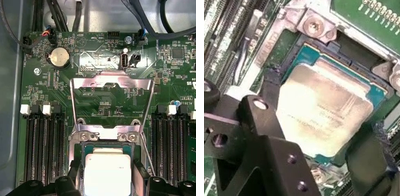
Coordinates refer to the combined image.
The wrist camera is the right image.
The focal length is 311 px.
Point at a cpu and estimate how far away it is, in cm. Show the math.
Location: (322, 100)
Edges: (281, 85), (359, 127)
Apparent size = sqrt((359 - 281)^2 + (127 - 85)^2) = 89 px
Actual size: about 4.4 cm
Distance = focal length * actual size / apparent size = 311 * 4.4 / 89 = 15.4 cm
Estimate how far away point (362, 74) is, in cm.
14.0
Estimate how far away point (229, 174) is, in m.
0.109
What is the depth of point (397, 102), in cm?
15.1
